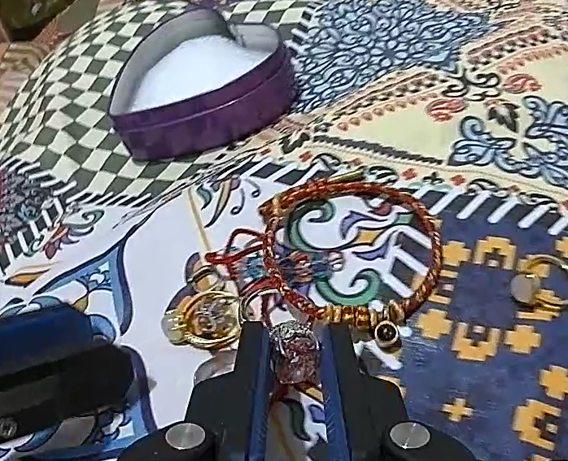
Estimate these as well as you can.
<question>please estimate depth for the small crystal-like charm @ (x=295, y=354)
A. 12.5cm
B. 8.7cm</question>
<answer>A.</answer>
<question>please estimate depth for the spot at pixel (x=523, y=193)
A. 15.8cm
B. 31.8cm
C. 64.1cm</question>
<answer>A.</answer>
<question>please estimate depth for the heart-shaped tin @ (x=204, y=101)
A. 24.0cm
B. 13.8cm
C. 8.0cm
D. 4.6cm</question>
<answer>A.</answer>
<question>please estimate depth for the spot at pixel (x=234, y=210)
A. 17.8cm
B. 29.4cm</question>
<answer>A.</answer>
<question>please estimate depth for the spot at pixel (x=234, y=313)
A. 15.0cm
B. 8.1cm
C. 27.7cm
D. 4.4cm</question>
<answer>A.</answer>
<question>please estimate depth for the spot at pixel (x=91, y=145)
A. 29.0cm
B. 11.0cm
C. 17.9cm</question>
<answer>A.</answer>
